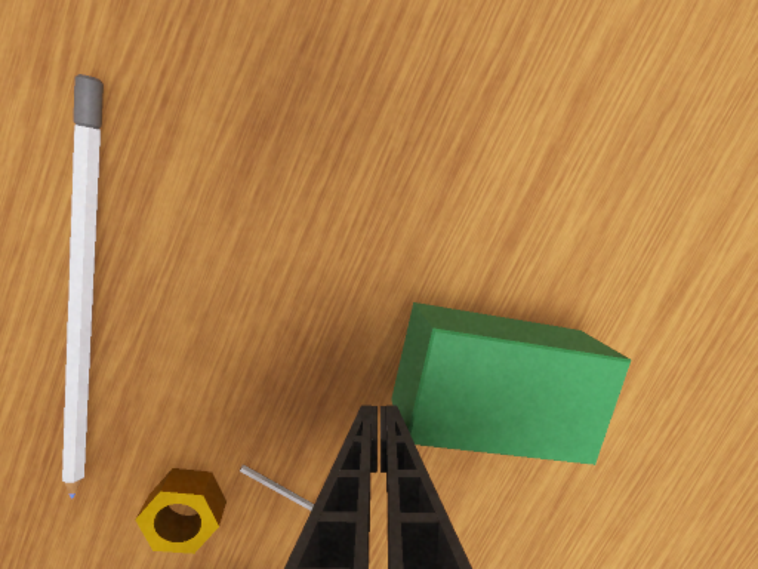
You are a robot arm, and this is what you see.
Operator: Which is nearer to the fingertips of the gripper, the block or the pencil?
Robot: block
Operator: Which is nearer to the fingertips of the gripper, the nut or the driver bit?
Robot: driver bit
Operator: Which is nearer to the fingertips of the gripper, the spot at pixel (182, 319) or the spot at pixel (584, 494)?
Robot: spot at pixel (182, 319)
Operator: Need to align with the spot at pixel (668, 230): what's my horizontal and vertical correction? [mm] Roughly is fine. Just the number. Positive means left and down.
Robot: -115, -54
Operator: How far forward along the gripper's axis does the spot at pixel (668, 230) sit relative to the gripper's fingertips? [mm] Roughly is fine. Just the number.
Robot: 48
